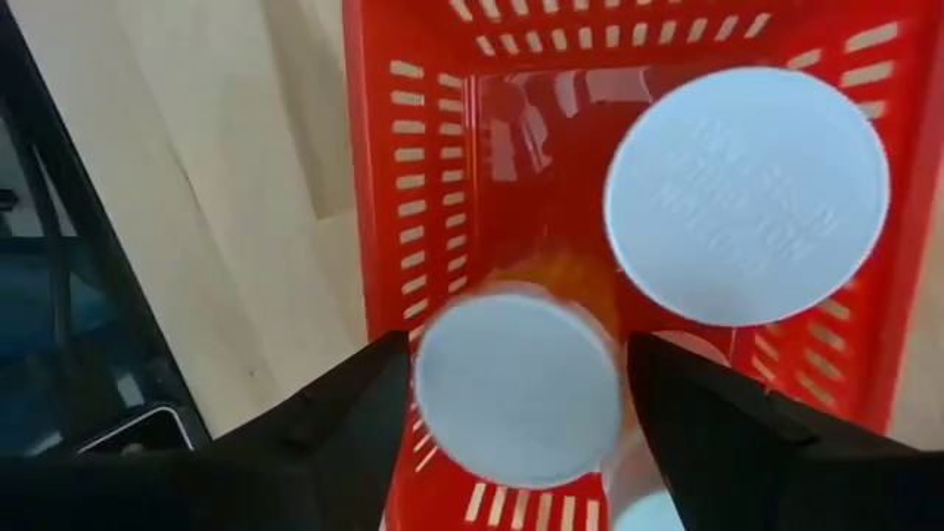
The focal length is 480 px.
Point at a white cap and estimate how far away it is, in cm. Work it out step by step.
Position in the image: (745, 201)
Edge pixels: (747, 68), (747, 325)
Apparent span = 325 - 68 = 257 px
Real span ≈ 4.4 cm
Distance from the camera = focal length × real span / apparent span = 480 × 4.4 / 257 = 8.2 cm
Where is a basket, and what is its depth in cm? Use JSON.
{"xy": [487, 126], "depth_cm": 15.4}
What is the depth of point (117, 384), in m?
0.207
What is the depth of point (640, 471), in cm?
9.8
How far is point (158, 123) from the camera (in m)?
0.191
